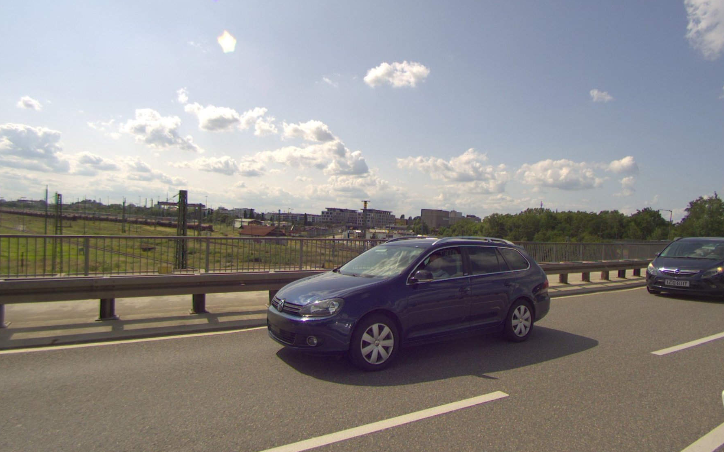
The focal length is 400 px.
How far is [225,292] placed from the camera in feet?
25.8

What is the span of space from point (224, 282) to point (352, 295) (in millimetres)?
3040

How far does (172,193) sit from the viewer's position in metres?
24.5

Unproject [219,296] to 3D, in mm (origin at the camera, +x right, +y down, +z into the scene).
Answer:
(-2713, 1299, 7566)

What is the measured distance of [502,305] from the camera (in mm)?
5734

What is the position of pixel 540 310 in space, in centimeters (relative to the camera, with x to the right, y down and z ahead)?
(273, 125, 619)

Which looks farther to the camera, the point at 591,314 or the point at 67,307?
the point at 591,314

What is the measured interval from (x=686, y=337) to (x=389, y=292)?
4.94 meters

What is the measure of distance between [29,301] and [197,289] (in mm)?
2398

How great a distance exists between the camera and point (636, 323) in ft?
23.5

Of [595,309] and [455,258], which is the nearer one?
[455,258]

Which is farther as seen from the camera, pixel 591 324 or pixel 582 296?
pixel 582 296

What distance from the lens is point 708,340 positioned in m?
6.01

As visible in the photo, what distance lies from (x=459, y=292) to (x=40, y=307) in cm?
647

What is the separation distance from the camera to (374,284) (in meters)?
4.62

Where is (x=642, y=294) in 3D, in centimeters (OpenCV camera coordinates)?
(738, 174, 1071)

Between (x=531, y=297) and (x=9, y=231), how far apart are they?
9.38m

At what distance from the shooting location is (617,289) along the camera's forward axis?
37.8 feet

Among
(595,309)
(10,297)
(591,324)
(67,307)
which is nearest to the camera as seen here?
(10,297)

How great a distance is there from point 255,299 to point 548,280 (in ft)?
16.7

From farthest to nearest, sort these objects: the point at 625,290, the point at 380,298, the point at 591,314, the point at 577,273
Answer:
the point at 577,273
the point at 625,290
the point at 591,314
the point at 380,298

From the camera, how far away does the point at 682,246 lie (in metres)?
12.9

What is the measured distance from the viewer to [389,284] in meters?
4.73
